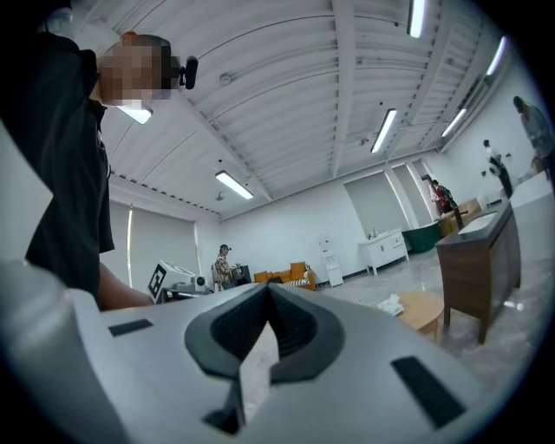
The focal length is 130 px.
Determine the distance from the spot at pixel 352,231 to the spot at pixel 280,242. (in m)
1.99 meters

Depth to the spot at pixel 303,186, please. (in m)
3.56 meters

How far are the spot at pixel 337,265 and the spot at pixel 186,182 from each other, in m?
3.80 meters

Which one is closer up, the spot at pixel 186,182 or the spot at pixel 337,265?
The spot at pixel 186,182

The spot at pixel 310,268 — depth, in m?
3.25 meters

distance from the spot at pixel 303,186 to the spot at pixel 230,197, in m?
2.05 meters

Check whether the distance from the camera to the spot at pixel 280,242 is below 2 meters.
No

